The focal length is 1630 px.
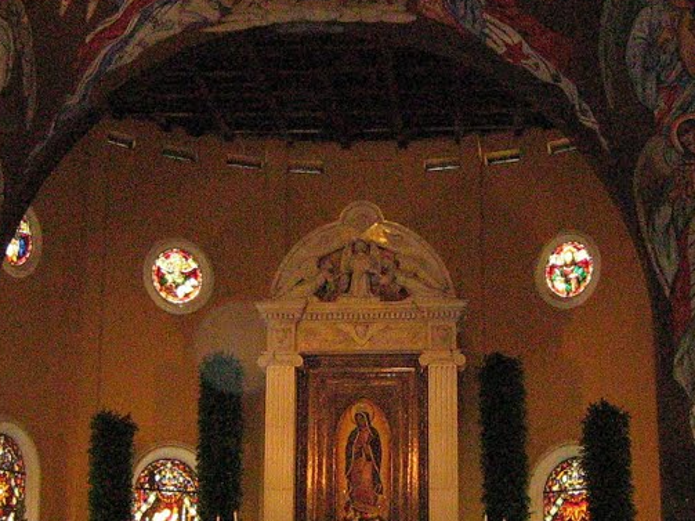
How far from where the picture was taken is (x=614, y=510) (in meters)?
22.6

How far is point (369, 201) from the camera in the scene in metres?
27.7

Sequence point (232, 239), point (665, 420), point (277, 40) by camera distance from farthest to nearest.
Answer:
point (232, 239)
point (277, 40)
point (665, 420)

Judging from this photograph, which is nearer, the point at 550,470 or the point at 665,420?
the point at 665,420

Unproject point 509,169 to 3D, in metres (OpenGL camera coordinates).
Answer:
(2.72, 1.53, -27.48)

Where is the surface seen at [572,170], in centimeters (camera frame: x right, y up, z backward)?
(372, 148, -2701)

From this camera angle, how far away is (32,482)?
2500cm

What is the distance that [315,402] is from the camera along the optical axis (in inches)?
994

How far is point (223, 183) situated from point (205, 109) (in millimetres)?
1732

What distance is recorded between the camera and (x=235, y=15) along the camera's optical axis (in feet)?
62.5

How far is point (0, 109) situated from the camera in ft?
60.3

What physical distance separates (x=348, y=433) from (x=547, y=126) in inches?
243

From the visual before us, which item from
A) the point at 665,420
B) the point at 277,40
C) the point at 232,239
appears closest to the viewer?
the point at 665,420

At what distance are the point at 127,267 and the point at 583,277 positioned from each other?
7.53 metres

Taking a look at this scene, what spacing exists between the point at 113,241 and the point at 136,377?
2.32 m

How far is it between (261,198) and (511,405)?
5.89m

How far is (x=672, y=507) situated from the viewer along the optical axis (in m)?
16.7

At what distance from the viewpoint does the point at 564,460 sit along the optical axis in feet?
85.7

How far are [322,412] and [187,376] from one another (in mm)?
2924

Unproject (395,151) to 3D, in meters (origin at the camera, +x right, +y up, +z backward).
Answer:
(0.82, 1.86, -27.87)

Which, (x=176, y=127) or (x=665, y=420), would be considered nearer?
(x=665, y=420)

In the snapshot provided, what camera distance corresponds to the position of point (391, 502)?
976 inches

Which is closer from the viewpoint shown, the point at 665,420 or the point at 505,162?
the point at 665,420
